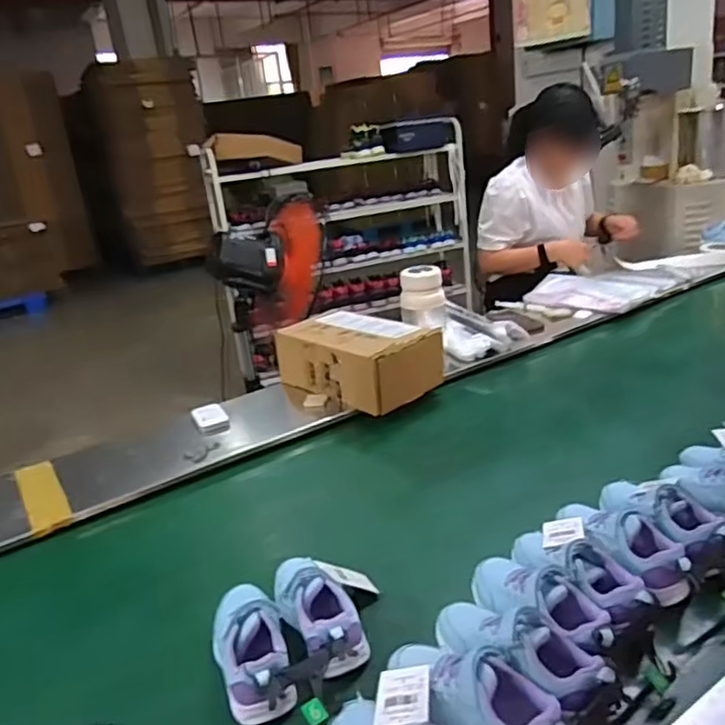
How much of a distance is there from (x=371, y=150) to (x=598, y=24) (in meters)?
0.987

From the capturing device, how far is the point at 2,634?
899 millimetres

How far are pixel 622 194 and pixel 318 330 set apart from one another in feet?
5.207

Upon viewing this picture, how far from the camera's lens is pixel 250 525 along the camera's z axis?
1108 mm

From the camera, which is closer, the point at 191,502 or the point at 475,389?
the point at 191,502

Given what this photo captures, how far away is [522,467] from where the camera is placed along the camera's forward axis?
111.4 cm

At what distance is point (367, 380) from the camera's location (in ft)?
3.880

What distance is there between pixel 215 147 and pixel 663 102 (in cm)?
163.5

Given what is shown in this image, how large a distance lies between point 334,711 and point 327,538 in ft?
1.731

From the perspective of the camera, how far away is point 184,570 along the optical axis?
3.479 feet

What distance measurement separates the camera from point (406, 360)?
119.1cm

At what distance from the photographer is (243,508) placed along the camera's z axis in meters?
1.110

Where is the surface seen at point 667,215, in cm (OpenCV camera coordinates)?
(106.1, -51.3, 224.4)

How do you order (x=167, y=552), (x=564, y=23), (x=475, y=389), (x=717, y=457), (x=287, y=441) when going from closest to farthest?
(x=717, y=457), (x=167, y=552), (x=287, y=441), (x=475, y=389), (x=564, y=23)

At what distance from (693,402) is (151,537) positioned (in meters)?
0.915

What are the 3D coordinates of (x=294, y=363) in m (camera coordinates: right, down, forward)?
(-0.141, 0.003, 1.329)

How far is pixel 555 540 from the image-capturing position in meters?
0.783

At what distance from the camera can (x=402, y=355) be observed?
3.880 feet

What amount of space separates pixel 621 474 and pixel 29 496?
96.4 centimetres

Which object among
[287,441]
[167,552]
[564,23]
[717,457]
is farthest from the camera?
[564,23]

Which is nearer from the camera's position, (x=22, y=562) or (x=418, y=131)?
(x=22, y=562)

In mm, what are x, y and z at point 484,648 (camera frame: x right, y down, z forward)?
(115, 269, 605)

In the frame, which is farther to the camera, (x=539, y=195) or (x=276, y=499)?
(x=539, y=195)
